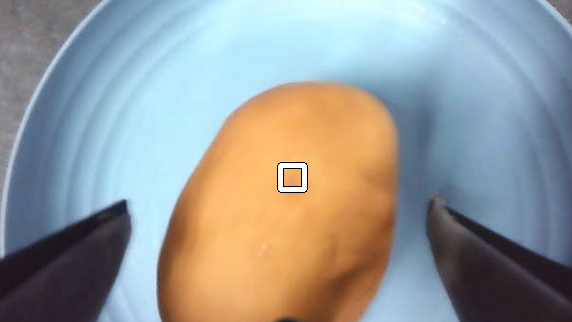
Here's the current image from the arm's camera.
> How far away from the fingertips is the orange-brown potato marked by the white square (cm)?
3.7 centimeters
